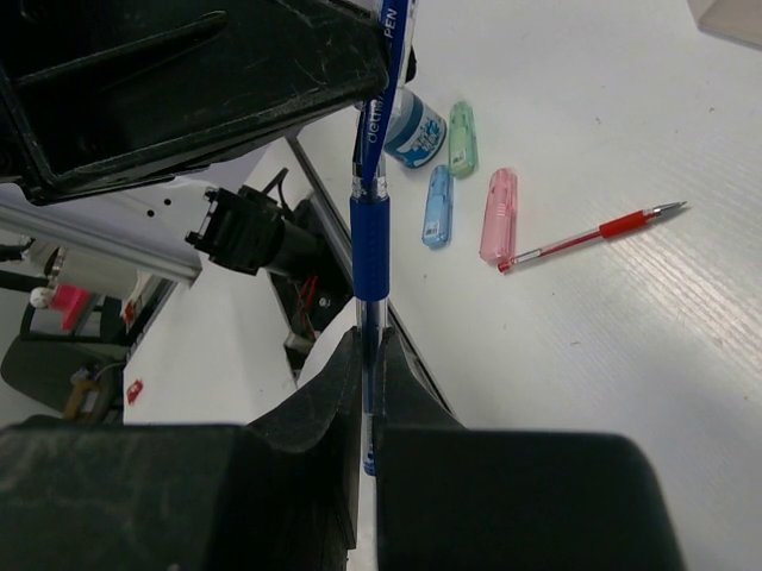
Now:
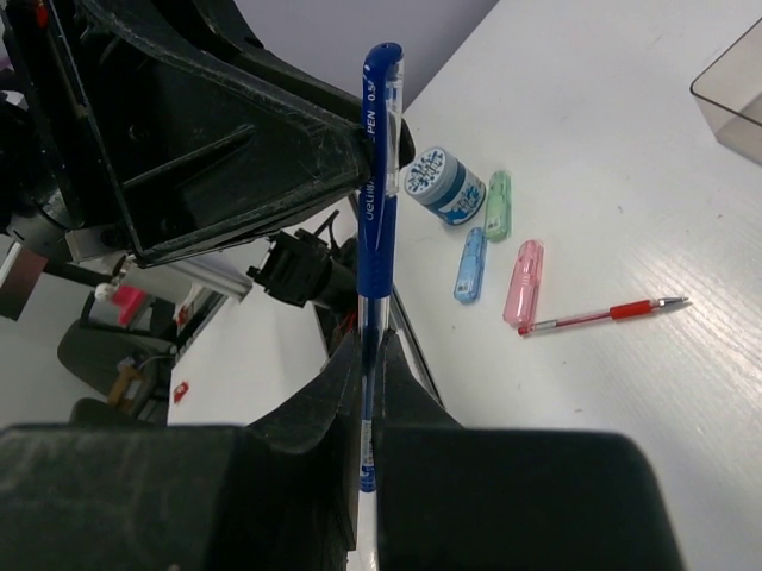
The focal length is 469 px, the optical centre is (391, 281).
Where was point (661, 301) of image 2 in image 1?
[656, 209]
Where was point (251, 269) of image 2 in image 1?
[191, 235]
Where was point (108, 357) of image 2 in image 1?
[59, 370]
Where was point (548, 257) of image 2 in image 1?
[522, 184]
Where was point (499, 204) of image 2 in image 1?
[463, 136]
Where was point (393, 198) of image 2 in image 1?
moved
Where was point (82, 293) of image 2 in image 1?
[19, 303]
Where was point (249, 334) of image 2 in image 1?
[203, 319]
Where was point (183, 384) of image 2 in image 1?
[137, 383]
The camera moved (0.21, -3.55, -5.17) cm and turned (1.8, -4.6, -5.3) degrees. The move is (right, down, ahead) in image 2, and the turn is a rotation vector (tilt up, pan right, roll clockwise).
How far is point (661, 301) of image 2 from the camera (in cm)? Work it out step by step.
Same point in image 1: (656, 209)
Lens distortion: small
Corrected for the turn = (656, 209) rotated by (-1.8, 4.6, 5.3) degrees = (712, 248)
Parallax in y = 248 - 301 = -53 px
Pixels from centre = 248 - 281 = -33 px
Depth = (focal length * move down - pixels from centre * move ahead) / parallax = (469 * (-3.55) - (-33) * (-5.17)) / (-53) = (-1664.95 - 170.61) / (-53) = -1835.56 / (-53) = 34.6 cm
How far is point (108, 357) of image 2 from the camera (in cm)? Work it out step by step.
Same point in image 1: (59, 370)
Lens distortion: small
Corrected for the turn = (59, 370) rotated by (-1.8, 4.6, 5.3) degrees = (104, 352)
Parallax in y = 352 - 357 = -5 px, too small to triangulate
Depth by eye ≈ 250.4 cm
